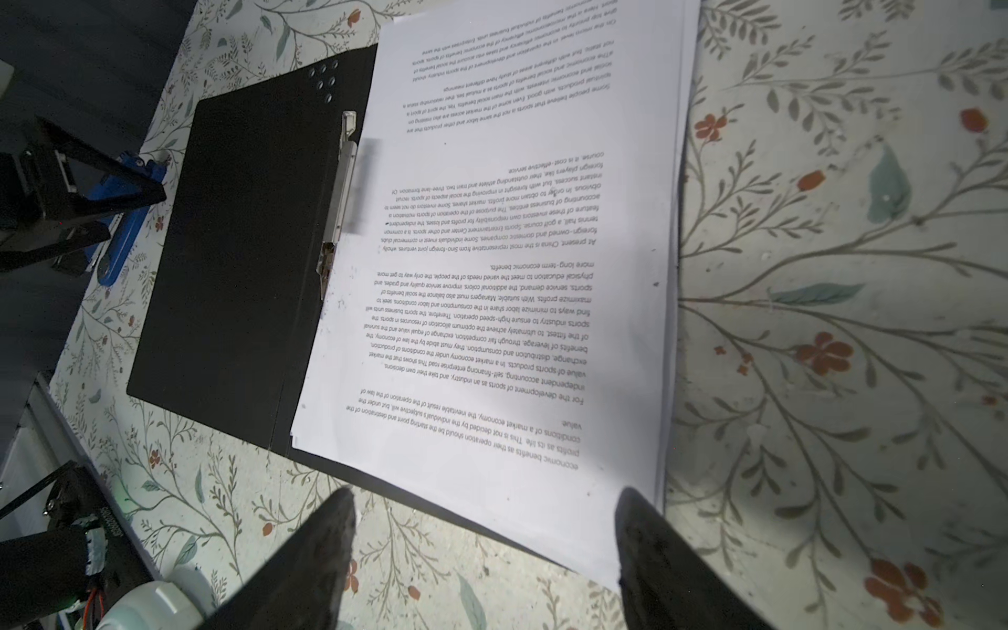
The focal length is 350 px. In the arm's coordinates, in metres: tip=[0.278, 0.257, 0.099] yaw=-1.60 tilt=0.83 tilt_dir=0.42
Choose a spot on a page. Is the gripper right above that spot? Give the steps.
Page: at (484, 381)
Going straight down, the gripper lands at: (558, 463)
Gap right in the picture ≈ -0.038 m
Gap up in the picture ≈ 0.037 m
Picture right, in the arm's axes = (cos(yaw), sin(yaw)) = (cos(-1.60), sin(-1.60)) = (-0.029, -1.000)
Picture up, in the arm's axes = (-sin(yaw), cos(yaw)) = (1.000, -0.029)
Move = gap right · picture right + gap up · picture up = -0.038 · (-0.029, -1.000) + 0.037 · (1.000, -0.029) = (0.038, 0.037) m
New position = tip + move = (0.278, 0.257) + (0.038, 0.037) = (0.316, 0.294) m
Length of the move = √(0.038² + 0.037²) = 0.053 m
Lined up (within 0.02 m)? 0.053 ≥ 0.02, so no
